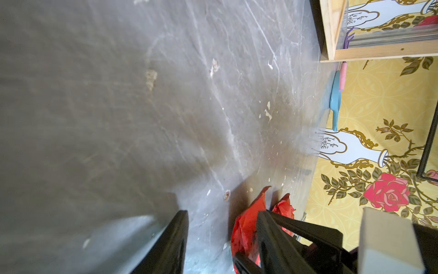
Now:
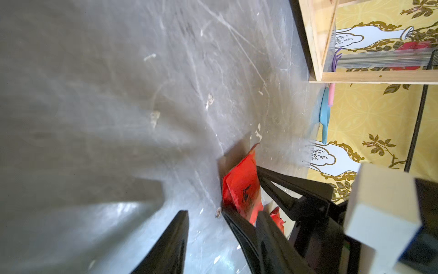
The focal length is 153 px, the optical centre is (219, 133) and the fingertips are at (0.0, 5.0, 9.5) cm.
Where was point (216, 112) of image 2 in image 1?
[222, 82]
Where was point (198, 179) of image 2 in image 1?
[204, 156]
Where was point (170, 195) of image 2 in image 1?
[173, 172]
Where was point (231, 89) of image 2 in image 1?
[238, 56]
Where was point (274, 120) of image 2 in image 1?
[284, 100]
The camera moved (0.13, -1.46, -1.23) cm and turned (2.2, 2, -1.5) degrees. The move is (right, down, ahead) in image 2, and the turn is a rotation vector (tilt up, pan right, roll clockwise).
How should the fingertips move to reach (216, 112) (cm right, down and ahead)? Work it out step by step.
Match in image 1: (222, 82)
Lens distortion: small
With the camera's turn undone = (222, 82) rotated by (-2.2, -2, 1.5) degrees = (218, 88)
Shift in y = 88 - 112 = -24 px
Pixels from centre = 88 - 133 = -45 px
Depth = (focal length * move down - pixels from centre * move ahead) / shift = (153 * (-1.46) - (-45) * (-1.23)) / (-24) = (-223.38 - 55.35) / (-24) = -278.73 / (-24) = 11.6 cm
Right of the camera: about -0.3 cm
Down from the camera: about -1.4 cm
Offset = (right, down, depth) - fingertips = (-0.3, -1.4, 11.6) - (0.0, 5.0, 9.5) = (-0.3, -6.4, 2.1) cm
Between the fingers? no
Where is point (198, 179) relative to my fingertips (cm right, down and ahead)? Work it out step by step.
Match in image 1: (204, 156)
Lens distortion: small, but non-square pixels can throw off triangulation
Estimated depth: about 12.3 cm
Right of the camera: about -1.7 cm
Down from the camera: about 3.5 cm
Offset = (right, down, depth) - fingertips = (-1.7, 3.5, 12.3) - (0.0, 5.0, 9.5) = (-1.7, -1.5, 2.8) cm
Between the fingers? no
